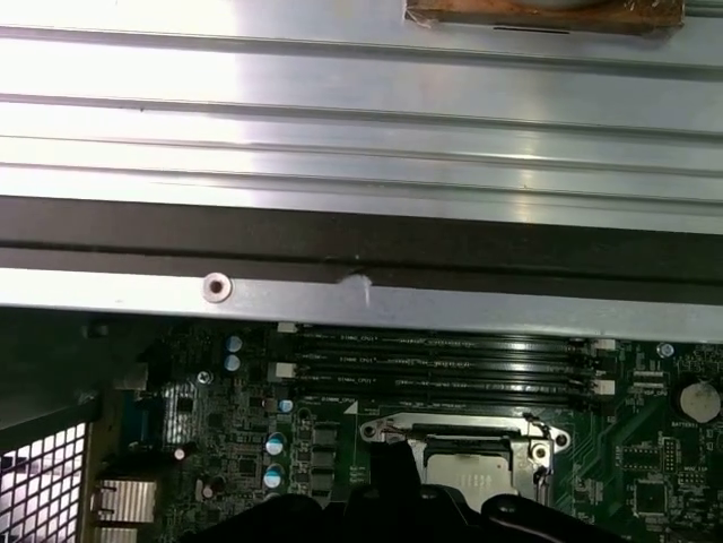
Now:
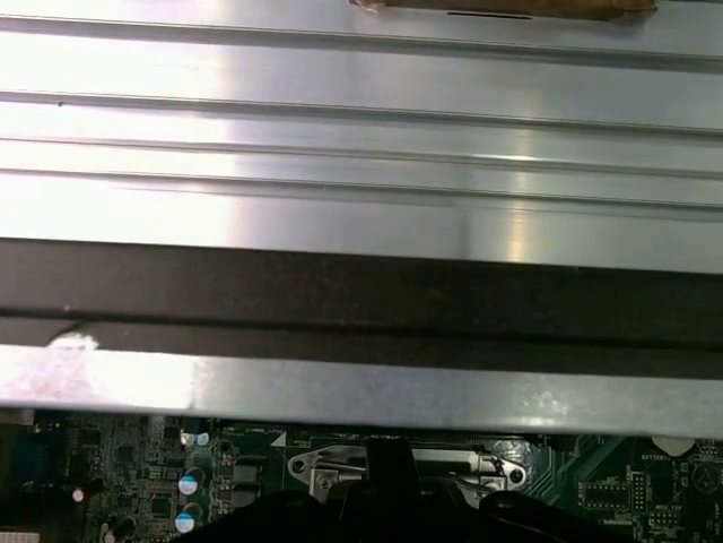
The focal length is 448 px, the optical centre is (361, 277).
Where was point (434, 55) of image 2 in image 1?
[481, 66]
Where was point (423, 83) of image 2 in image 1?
[471, 91]
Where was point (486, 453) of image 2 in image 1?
[535, 419]
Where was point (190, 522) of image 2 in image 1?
[276, 478]
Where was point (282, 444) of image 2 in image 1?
[354, 411]
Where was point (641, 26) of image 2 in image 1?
[667, 40]
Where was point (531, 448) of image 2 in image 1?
[575, 415]
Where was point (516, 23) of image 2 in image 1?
[555, 37]
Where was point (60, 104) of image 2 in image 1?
[141, 109]
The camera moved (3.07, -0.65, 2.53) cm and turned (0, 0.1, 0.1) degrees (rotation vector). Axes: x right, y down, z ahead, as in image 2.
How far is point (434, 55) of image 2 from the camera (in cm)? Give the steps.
Same point in image 1: (481, 66)
Lens distortion: small
With the camera's turn undone = (481, 66) rotated by (0, -0.1, -0.1) degrees = (480, 66)
Parallax in x = 480 − 434 = 46 px
Pixels from centre = 480 − 361 = 119 px
Depth = (focal length × move right − pixels from centre × move ahead) ÷ parallax = (448 × 3.07 − 119 × 2.53) ÷ 46 = (1375.36 − 301.07) ÷ 46 = 1074.29 ÷ 46 = 23.4 cm
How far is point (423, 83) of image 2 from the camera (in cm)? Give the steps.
Same point in image 1: (471, 91)
Lens distortion: small
With the camera's turn undone = (471, 91) rotated by (0, -0.1, -0.1) degrees = (470, 91)
Parallax in x = 470 − 423 = 47 px
Pixels from centre = 470 − 361 = 109 px
Depth = (focal length × move right − pixels from centre × move ahead) ÷ parallax = (448 × 3.07 − 109 × 2.53) ÷ 47 = (1375.36 − 275.77) ÷ 47 = 1099.59 ÷ 47 = 23.4 cm
